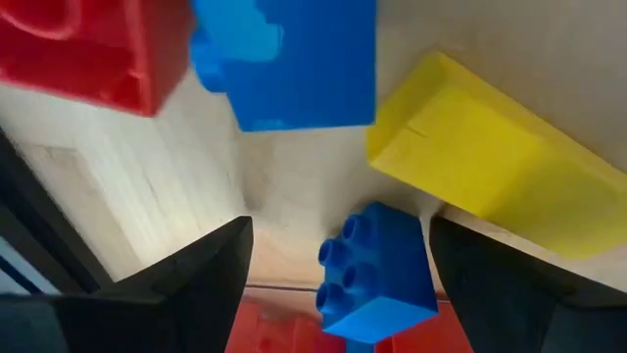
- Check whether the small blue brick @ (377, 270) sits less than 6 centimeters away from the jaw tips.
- yes
